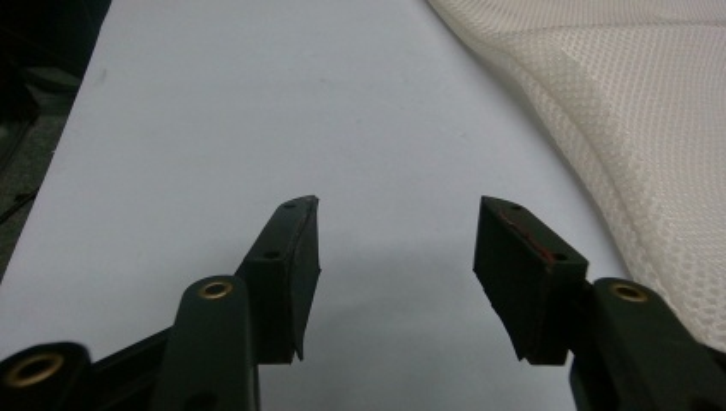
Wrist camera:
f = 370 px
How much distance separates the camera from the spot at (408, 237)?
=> 0.142 metres, roughly.
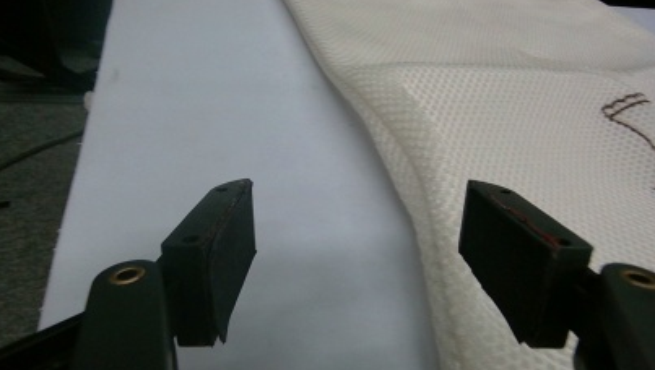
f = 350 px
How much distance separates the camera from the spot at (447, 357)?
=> 0.120 metres, roughly.
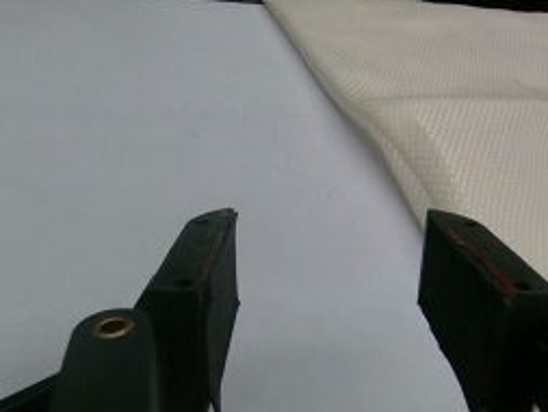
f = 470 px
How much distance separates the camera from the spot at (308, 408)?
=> 0.166 metres, roughly.
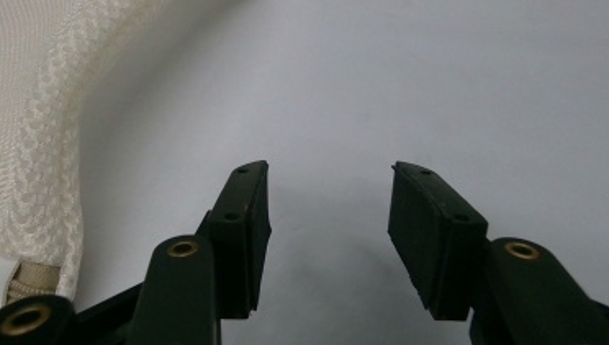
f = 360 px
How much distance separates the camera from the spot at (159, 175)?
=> 0.148 metres, roughly.
